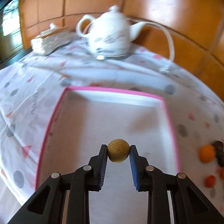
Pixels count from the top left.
[INFO] deeper object, the white teapot at column 109, row 32 vs the surface at column 89, row 145: The white teapot at column 109, row 32
[INFO] the tissue box at column 50, row 42 depth: 31.5 cm
[INFO] line length the tissue box at column 50, row 42 to the white teapot at column 109, row 32: 26.8 cm
[INFO] the small round tan fruit at column 118, row 151 z distance from camera: 10.3 cm
